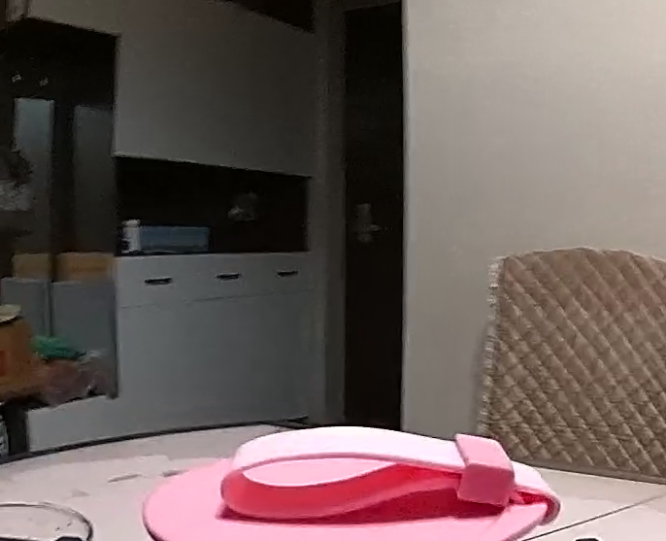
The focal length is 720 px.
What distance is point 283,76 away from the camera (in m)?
3.24

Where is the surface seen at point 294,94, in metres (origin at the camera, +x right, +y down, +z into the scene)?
(-0.176, -0.822, 3.317)

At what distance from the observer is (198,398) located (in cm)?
277.0

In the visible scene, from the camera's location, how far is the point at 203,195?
3.18 meters

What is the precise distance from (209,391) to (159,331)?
0.36m

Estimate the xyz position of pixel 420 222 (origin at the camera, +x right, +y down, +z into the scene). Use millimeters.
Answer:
(194, -107, 1607)

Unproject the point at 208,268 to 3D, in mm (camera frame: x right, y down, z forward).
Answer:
(-491, -13, 2846)

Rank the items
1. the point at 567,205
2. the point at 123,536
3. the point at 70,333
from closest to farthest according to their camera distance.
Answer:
1. the point at 123,536
2. the point at 567,205
3. the point at 70,333

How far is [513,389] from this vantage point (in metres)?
1.31

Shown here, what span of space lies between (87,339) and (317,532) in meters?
2.55

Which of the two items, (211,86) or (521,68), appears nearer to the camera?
(521,68)

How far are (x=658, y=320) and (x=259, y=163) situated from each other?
7.275 ft

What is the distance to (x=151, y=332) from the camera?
8.484 ft

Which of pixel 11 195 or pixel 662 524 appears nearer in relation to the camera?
pixel 662 524

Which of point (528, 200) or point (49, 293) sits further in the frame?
point (49, 293)

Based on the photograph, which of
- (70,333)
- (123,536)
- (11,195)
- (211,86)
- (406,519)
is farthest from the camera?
(211,86)

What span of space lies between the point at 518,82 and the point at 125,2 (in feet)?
5.38

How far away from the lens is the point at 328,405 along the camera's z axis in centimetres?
346.2

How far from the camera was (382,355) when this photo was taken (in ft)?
11.09

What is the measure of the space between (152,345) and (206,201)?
844 mm

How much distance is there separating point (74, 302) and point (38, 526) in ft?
7.92

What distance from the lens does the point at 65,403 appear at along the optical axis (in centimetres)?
227.4

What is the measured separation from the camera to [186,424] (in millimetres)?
2711
